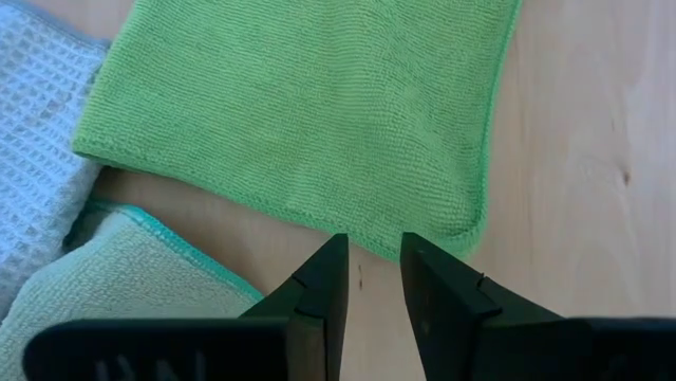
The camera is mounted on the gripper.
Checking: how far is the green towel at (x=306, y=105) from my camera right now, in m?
0.172 m
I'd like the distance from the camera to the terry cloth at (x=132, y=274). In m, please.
0.139 m
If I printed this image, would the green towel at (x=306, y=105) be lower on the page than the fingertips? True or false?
False
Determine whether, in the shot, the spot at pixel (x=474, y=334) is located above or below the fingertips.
Below
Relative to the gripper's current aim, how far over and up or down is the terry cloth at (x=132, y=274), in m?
0.096 m left and 0.023 m down
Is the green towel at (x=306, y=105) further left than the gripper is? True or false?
True
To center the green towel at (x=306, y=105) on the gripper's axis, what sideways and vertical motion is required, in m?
0.027 m left and 0.038 m up
